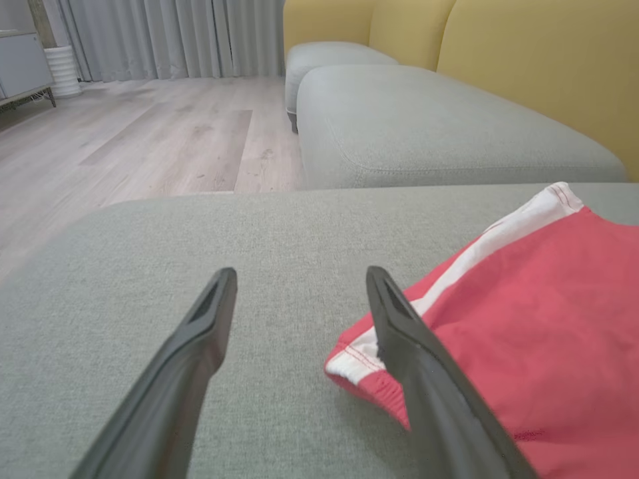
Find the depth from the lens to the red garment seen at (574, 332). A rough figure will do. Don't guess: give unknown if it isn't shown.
7 in.
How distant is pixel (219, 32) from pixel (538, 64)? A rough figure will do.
120 in.
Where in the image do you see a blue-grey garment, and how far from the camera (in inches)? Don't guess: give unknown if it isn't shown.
unknown
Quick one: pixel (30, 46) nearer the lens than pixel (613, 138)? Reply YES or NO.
NO.
